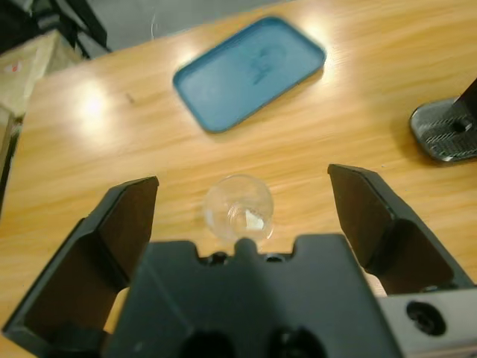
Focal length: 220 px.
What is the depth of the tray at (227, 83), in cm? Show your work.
Physical size ~ 24.0 cm
Edges: (189, 109), (302, 34)
Size in the image = sqrt((302 - 189)**2 + (109 - 34)**2) = 136 px
Distance from the camera = focal length * physical size / size in the image = 220 * 24.0 / 136 = 38.8 cm
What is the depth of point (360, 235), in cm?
9.1
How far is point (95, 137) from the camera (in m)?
0.405
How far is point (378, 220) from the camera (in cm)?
7.9
